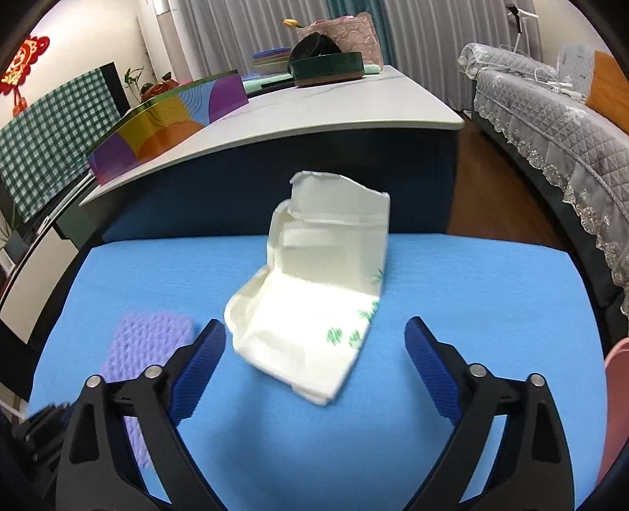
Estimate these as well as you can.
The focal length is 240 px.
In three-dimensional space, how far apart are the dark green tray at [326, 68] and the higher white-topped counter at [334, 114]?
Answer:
11.5 in
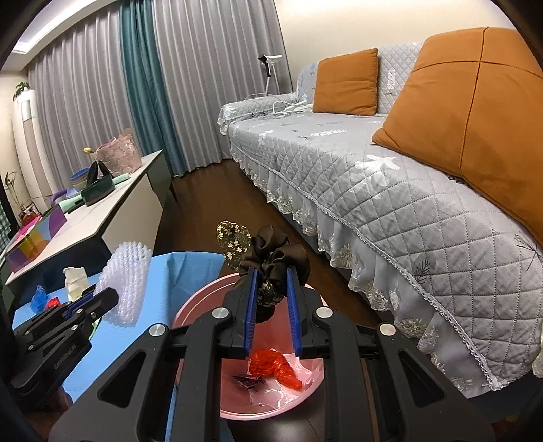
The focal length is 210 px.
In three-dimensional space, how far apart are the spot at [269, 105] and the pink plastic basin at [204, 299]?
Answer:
63.1 in
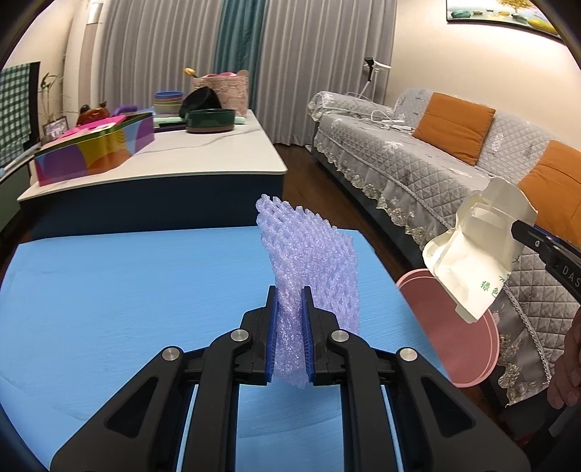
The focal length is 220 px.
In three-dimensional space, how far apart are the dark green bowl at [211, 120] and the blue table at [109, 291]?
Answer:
18.9 in
